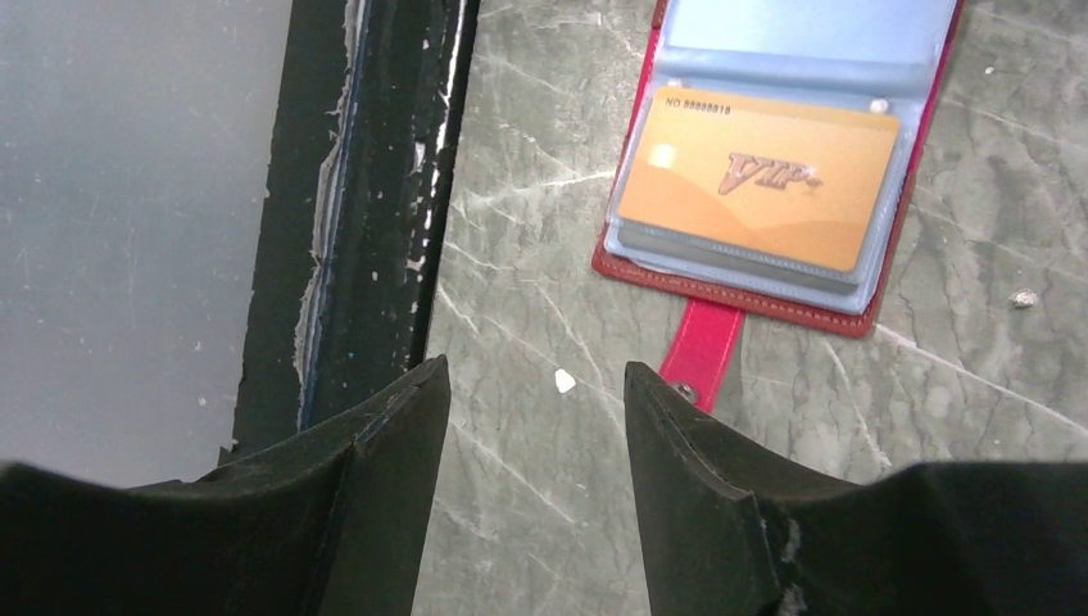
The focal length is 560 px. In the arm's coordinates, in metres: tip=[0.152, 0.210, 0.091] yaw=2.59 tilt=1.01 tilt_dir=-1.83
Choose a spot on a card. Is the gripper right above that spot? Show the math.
Card: pixel (756, 173)
Spot straight below the gripper: (627, 366)
Offset right in the image ≈ 0.052 m
Offset up in the image ≈ 0.070 m
Image right, in the arm's axes = (cos(yaw), sin(yaw)) = (cos(2.59), sin(2.59)) = (-0.852, 0.524)
Image up, in the arm's axes = (-sin(yaw), cos(yaw)) = (-0.524, -0.852)
Move = offset right × image right + offset up × image up = 0.052 × (-0.852, 0.524) + 0.070 × (-0.524, -0.852) = (-0.081, -0.032) m
New position = tip + move = (0.152, 0.210) + (-0.081, -0.032) = (0.071, 0.178) m
Length of the move = √((-0.081)² + (-0.032)²) = 0.087 m
Lined up (within 0.02 m)? 0.087 ≥ 0.02, so no
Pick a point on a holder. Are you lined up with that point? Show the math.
Holder: pixel (746, 299)
Spot straight below the gripper: (627, 366)
Offset right in the image ≈ 0.047 m
Offset up in the image ≈ 0.025 m
Image right, in the arm's axes = (cos(yaw), sin(yaw)) = (cos(2.59), sin(2.59)) = (-0.852, 0.524)
Image up, in the arm's axes = (-sin(yaw), cos(yaw)) = (-0.524, -0.852)
Move = offset right × image right + offset up × image up = 0.047 × (-0.852, 0.524) + 0.025 × (-0.524, -0.852) = (-0.053, 0.003) m
New position = tip + move = (0.152, 0.210) + (-0.053, 0.003) = (0.099, 0.213) m
Length of the move = √((-0.053)² + 0.003²) = 0.053 m
Lined up (within 0.02 m)? 0.053 ≥ 0.02, so no
